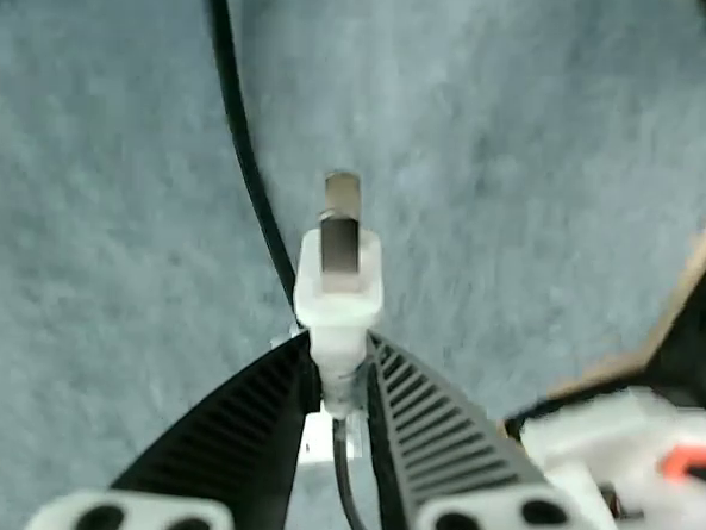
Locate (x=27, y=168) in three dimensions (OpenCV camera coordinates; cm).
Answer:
(-9.2, -2.7, 15.2)

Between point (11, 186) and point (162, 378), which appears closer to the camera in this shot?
point (11, 186)

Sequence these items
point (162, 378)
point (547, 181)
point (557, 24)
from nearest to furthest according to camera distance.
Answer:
point (557, 24), point (547, 181), point (162, 378)

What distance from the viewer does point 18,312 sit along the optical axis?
0.180 meters

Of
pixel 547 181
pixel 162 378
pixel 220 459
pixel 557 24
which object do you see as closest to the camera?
pixel 220 459

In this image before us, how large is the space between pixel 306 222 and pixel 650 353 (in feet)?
0.503

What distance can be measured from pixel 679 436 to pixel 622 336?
0.179ft

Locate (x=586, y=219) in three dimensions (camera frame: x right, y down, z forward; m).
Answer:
(0.077, -0.015, 0.178)

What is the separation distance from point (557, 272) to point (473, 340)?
40 millimetres

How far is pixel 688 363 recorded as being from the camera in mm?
223

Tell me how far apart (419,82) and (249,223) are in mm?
66

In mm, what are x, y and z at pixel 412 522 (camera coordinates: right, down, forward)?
(8, 34, 72)

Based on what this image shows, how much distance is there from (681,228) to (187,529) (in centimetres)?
18.0

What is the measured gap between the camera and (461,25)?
0.141 metres

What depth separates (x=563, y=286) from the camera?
7.62 inches

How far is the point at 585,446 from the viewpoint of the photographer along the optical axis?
0.728 ft

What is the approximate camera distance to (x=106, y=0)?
0.130 m

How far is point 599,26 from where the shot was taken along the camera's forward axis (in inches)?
5.66

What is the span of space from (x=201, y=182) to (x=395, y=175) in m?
0.058

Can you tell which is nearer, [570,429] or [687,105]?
[687,105]

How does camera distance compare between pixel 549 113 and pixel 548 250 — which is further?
pixel 548 250

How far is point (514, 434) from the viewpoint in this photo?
0.781 ft

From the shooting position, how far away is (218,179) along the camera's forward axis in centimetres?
16.0
